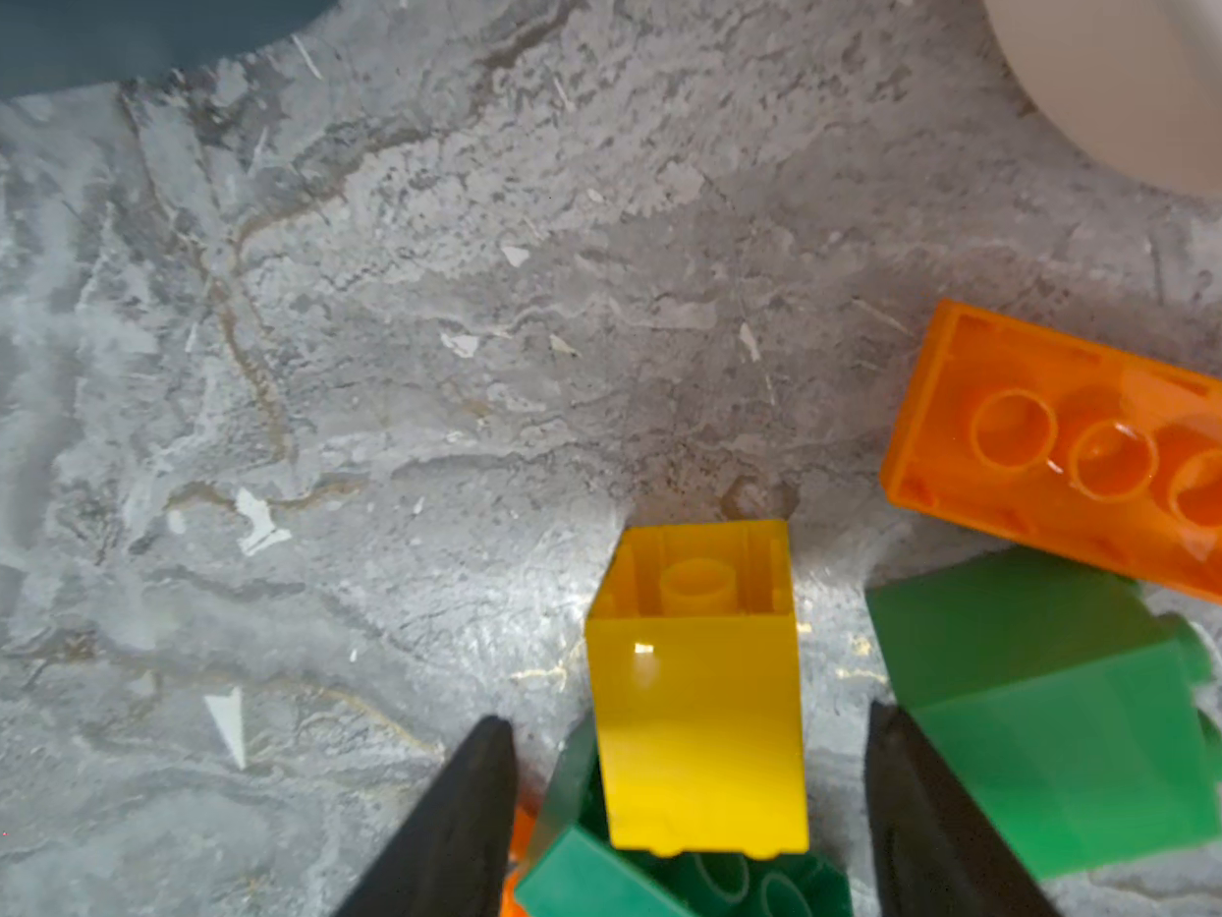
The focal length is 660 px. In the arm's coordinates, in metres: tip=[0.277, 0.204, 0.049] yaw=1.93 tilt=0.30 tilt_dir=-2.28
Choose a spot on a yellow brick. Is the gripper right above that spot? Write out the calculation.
Yellow brick: pixel (697, 693)
Where the gripper would land: (673, 749)
Gap right in the image: about 0.004 m
Gap up in the image: about 0.009 m
Image right, in the arm's axes = (cos(yaw), sin(yaw)) = (cos(1.93), sin(1.93)) = (-0.352, 0.936)
Image up, in the arm's axes = (-sin(yaw), cos(yaw)) = (-0.936, -0.352)
Move = gap right * image right + gap up * image up = 0.004 * (-0.352, 0.936) + 0.009 * (-0.936, -0.352) = (-0.010, 0.001) m
New position = tip + move = (0.277, 0.204) + (-0.010, 0.001) = (0.267, 0.205) m
Length of the move = sqrt((-0.010)^2 + 0.001^2) = 0.010 m
Lined up (within 0.02 m)? 0.010 < 0.02, so yes
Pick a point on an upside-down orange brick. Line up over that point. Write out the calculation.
Upside-down orange brick: pixel (1120, 460)
Where the gripper would land: (673, 749)
Gap right in the image: about 0.068 m
Gap up in the image: about 0.034 m
Image right, in the arm's axes = (cos(yaw), sin(yaw)) = (cos(1.93), sin(1.93)) = (-0.352, 0.936)
Image up, in the arm's axes = (-sin(yaw), cos(yaw)) = (-0.936, -0.352)
Move = gap right * image right + gap up * image up = 0.068 * (-0.352, 0.936) + 0.034 * (-0.936, -0.352) = (-0.056, 0.052) m
New position = tip + move = (0.277, 0.204) + (-0.056, 0.052) = (0.221, 0.256) m
Length of the move = sqrt((-0.056)^2 + 0.052^2) = 0.076 m
Lined up before the move (within 0.02 m)? 0.076 >= 0.02, so no
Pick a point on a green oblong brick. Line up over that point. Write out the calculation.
Green oblong brick: pixel (680, 909)
Where the gripper would land: (673, 749)
Gap right in the image: about 0.000 m
Gap up in the image: about -0.035 m
Image right, in the arm's axes = (cos(yaw), sin(yaw)) = (cos(1.93), sin(1.93)) = (-0.352, 0.936)
Image up, in the arm's axes = (-sin(yaw), cos(yaw)) = (-0.936, -0.352)
Move = gap right * image right + gap up * image up = 0.000 * (-0.352, 0.936) + (-0.035) * (-0.936, -0.352) = (0.033, 0.012) m
New position = tip + move = (0.277, 0.204) + (0.033, 0.012) = (0.310, 0.216) m
Length of the move = sqrt(0.033^2 + 0.012^2) = 0.035 m
Lined up before the move (within 0.02 m)? 0.035 >= 0.02, so no
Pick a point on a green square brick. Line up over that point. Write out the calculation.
Green square brick: pixel (1058, 716)
Where the gripper would land: (673, 749)
Gap right in the image: about 0.054 m
Gap up in the image: about 0.004 m
Image right, in the arm's axes = (cos(yaw), sin(yaw)) = (cos(1.93), sin(1.93)) = (-0.352, 0.936)
Image up, in the arm's axes = (-sin(yaw), cos(yaw)) = (-0.936, -0.352)
Move = gap right * image right + gap up * image up = 0.054 * (-0.352, 0.936) + 0.004 * (-0.936, -0.352) = (-0.023, 0.049) m
New position = tip + move = (0.277, 0.204) + (-0.023, 0.049) = (0.254, 0.253) m
Length of the move = sqrt((-0.023)^2 + 0.049^2) = 0.054 m
Lined up before the move (within 0.02 m)? 0.054 >= 0.02, so no
